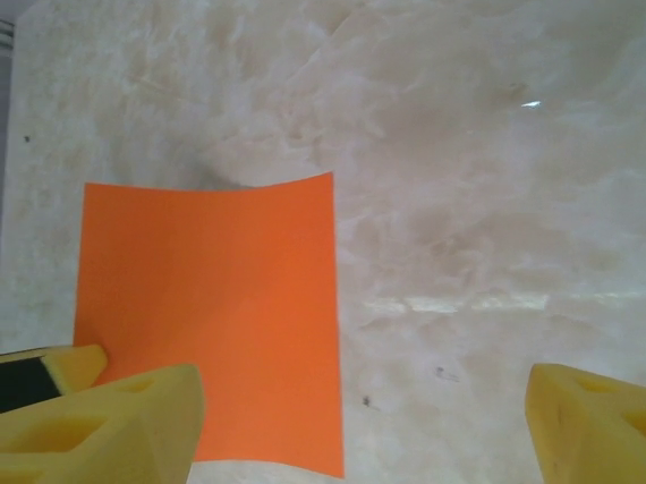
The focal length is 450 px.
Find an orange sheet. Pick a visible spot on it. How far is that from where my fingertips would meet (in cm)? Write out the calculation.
Where the fingertips would meet: at (366, 385), depth ≈ 9.3 cm
Orange sheet: at (215, 280), depth ≈ 32.0 cm
Forward = object depth - fingertip depth = 32.0 - 9.3 = 22.7 cm
Right of the fingertips ≈ -10.7 cm
Down from the fingertips ≈ 1.1 cm
Distance = √(forward² + right² + down²) = √(22.7² + (-10.7)² + 1.1²) = 25.1 cm
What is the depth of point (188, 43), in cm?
40.6
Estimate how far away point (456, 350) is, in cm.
23.8
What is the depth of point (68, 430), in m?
0.071
